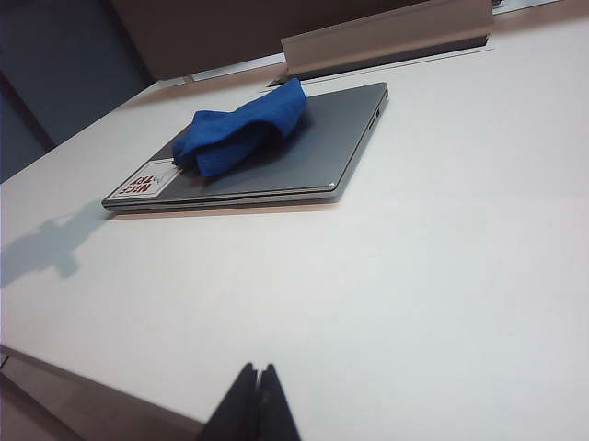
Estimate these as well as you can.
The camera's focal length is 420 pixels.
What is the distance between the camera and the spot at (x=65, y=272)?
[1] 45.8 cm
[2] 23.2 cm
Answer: 1
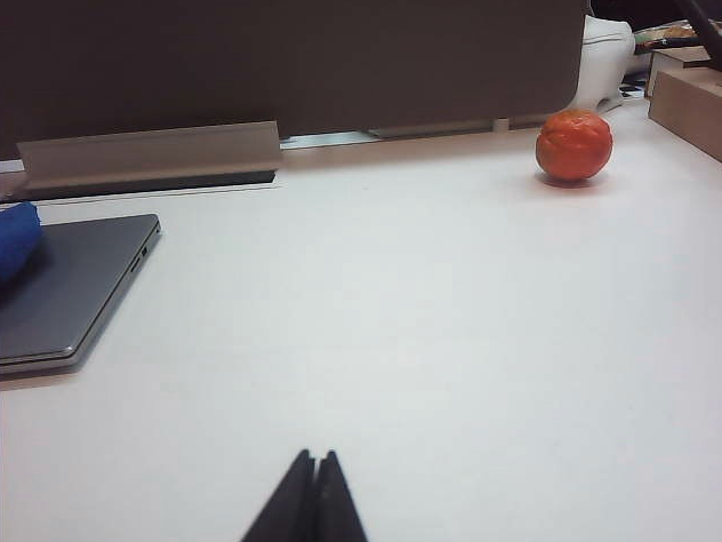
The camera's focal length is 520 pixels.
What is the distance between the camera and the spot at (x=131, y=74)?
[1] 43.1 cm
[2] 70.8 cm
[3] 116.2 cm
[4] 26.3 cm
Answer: 2
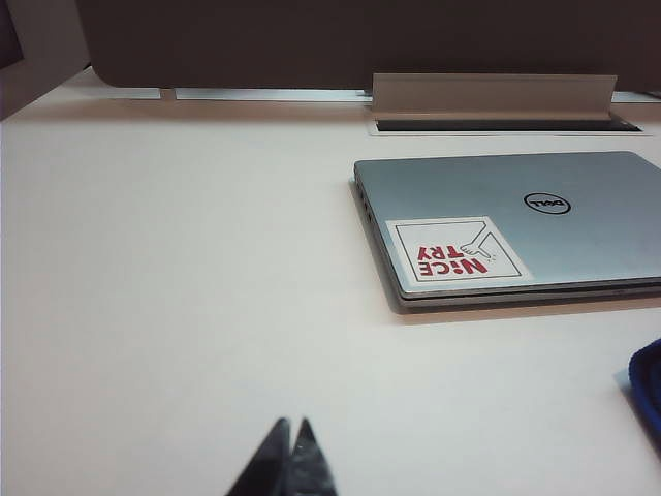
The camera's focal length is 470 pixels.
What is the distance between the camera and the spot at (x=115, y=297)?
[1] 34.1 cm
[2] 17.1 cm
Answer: 1
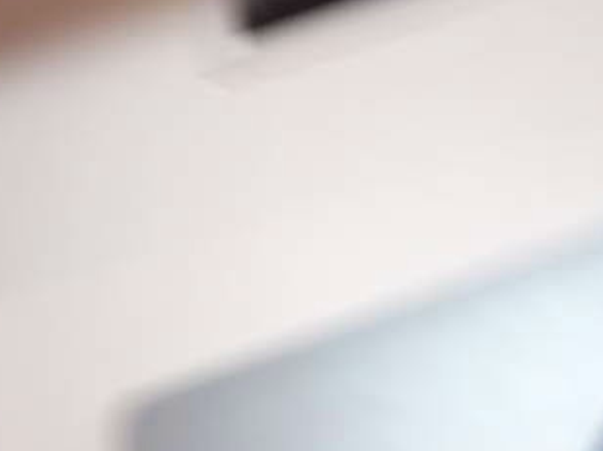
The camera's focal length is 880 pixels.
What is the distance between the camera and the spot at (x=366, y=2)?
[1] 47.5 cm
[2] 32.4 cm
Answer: 2
